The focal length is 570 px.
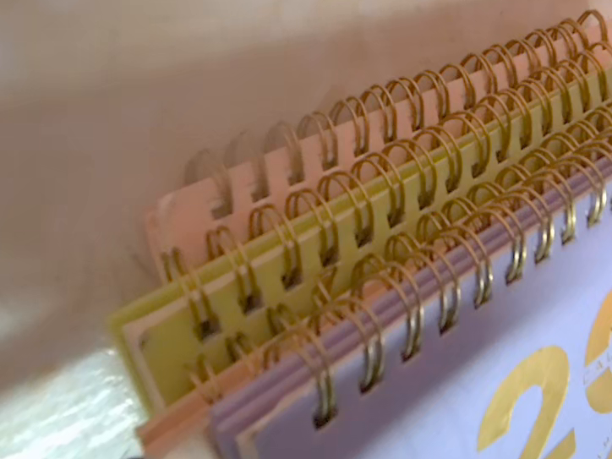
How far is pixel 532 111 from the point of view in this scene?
0.133 metres

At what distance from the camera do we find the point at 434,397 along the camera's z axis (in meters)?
0.111

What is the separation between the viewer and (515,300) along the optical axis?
0.113m

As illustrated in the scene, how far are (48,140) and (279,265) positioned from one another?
47 millimetres

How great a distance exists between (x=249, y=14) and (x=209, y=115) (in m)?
0.022

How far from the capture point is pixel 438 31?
146 mm

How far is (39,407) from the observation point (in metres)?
0.129

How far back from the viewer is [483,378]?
0.115 m

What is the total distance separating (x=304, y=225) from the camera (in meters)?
0.115

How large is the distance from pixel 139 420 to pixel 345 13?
9.6 cm

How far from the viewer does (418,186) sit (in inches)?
4.84

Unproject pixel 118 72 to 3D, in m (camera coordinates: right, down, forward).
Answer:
(-0.035, -0.029, 0.118)

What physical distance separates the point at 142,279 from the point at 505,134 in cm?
8.7

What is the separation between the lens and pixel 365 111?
0.436 feet

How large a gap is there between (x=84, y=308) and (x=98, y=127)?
0.034 metres

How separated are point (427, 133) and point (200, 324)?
0.063 metres

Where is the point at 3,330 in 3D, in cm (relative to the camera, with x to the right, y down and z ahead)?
(-5.3, 1.6, 12.3)

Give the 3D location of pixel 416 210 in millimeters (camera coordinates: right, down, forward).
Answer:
(25, -4, 123)
